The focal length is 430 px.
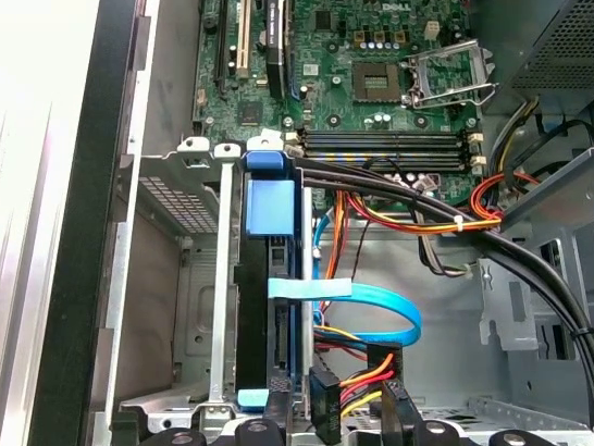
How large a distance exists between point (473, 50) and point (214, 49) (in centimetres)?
22.7

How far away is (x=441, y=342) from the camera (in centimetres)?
33.1

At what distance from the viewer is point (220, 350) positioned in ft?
0.604

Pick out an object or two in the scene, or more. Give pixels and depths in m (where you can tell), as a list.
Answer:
- black cable plug (329, 403)
- disk (252, 322): 0.188 m

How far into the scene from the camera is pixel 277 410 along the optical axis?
123mm

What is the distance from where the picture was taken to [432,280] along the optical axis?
34.6cm

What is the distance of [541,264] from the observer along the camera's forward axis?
224 mm

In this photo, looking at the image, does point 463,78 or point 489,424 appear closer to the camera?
point 489,424

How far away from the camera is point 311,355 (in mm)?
191

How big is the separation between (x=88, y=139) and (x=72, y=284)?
0.210 ft

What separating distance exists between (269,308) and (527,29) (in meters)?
0.271

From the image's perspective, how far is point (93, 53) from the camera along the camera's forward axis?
20.5 cm

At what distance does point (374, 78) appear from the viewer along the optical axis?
37.9cm

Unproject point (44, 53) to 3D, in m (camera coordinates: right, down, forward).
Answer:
(-0.240, -0.161, 0.415)

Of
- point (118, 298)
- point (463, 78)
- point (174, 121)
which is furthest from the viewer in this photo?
point (463, 78)

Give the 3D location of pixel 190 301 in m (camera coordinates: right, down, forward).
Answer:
(-0.083, 0.062, 0.340)

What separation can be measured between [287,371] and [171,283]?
16.8 centimetres

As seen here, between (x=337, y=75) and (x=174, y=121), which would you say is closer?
(x=174, y=121)
